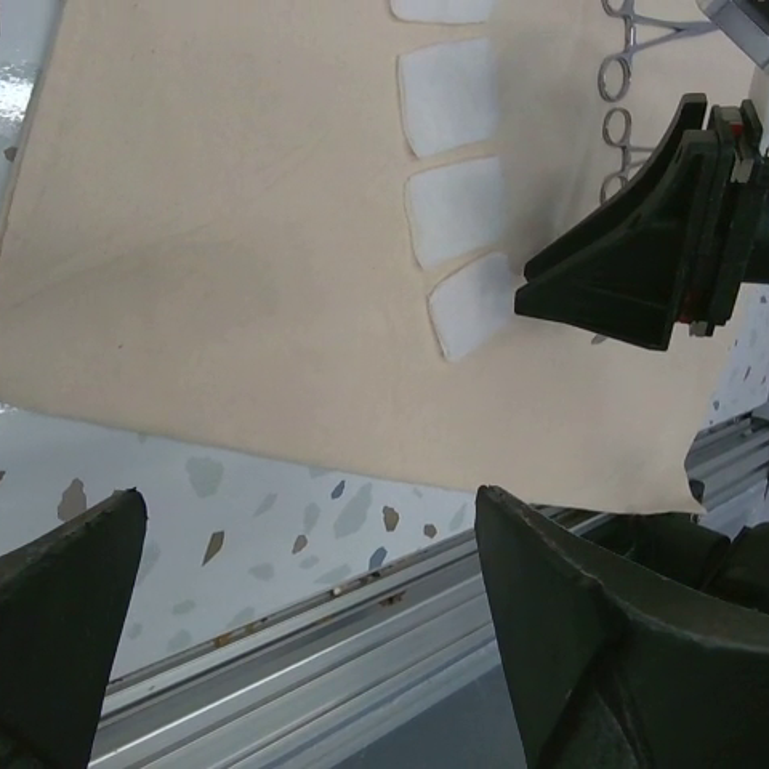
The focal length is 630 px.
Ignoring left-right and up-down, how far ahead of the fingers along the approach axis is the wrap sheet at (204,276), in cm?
13 cm

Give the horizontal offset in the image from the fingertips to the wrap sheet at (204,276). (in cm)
left: 5 cm

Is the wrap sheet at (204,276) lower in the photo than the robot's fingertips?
no

